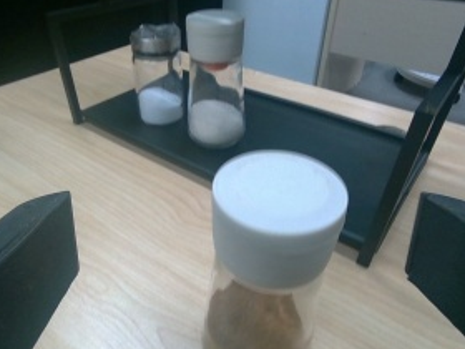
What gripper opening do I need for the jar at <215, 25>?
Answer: 57mm
